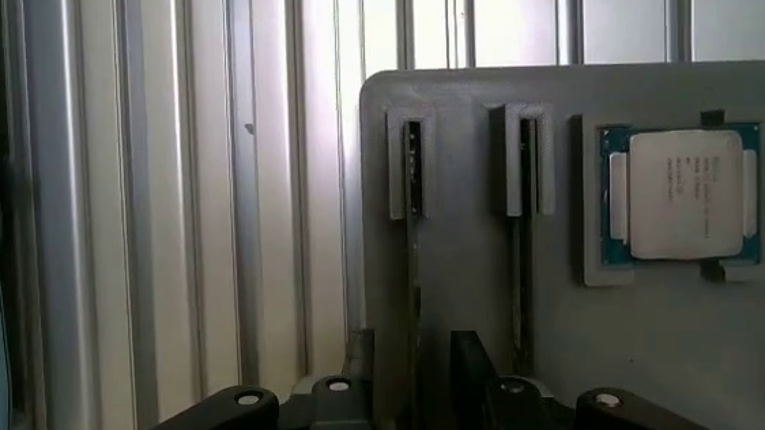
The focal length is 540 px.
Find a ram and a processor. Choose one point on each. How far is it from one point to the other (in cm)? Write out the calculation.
Ram: pixel (413, 178), depth ~ 17.0 cm
Processor: pixel (679, 192), depth ~ 17.3 cm
Gap in the image plane ~ 8.7 cm
Depth gap = 17.3 - 17.0 = 0.3 cm
Straight-line distance = sqrt(gap in the image plane**2 + depth gap**2) = sqrt(8.7**2 + 0.3**2) = 8.7 cm
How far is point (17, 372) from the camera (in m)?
0.20
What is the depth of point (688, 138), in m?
0.17
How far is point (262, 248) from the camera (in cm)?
20.0
